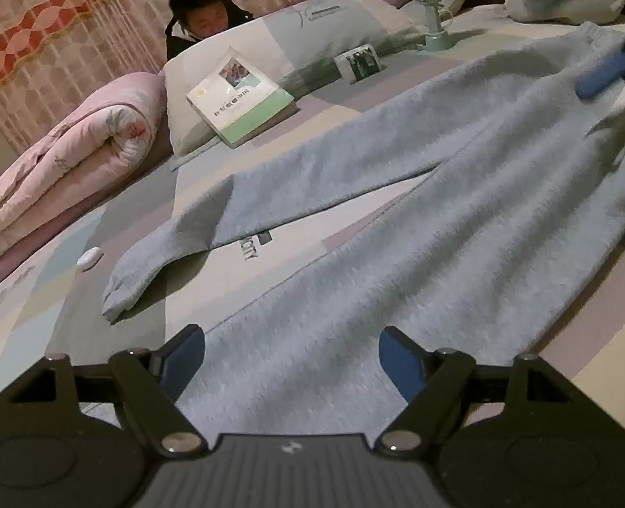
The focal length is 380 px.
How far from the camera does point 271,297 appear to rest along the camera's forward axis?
31.2 cm

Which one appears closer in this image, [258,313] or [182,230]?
[258,313]

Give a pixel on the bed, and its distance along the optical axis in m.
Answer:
(60, 302), 0.529 m

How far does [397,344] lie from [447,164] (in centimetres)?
24.4

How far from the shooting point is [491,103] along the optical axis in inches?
15.34

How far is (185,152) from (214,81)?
186 mm

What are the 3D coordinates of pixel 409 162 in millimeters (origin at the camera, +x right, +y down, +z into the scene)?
(106, -98, 390)

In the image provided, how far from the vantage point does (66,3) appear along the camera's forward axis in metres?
1.61

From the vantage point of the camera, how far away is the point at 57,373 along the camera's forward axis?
0.237 ft

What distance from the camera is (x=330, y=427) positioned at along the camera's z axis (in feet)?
0.67

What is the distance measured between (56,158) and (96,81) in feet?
5.22

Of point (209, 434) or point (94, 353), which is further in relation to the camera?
point (94, 353)

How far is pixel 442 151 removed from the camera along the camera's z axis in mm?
378

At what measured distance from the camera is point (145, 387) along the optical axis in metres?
0.08

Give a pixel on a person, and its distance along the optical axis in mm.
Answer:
[205,16], 1063 mm

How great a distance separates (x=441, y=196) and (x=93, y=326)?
431 millimetres

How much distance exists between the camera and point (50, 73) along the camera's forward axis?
5.909ft

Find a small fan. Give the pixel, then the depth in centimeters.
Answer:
[431, 1], 63.8 centimeters

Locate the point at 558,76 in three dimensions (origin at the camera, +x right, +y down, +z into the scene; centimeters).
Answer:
(27.3, -19.1, 31.1)

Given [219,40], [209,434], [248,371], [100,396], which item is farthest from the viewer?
[219,40]

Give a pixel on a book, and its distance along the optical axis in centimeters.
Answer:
(246, 102), 75.0 centimeters

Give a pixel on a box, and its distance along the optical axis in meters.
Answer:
[358, 64], 0.699 meters

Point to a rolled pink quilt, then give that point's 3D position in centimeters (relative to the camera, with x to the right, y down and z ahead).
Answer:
(70, 157), at (-64.9, -25.9, 83.1)
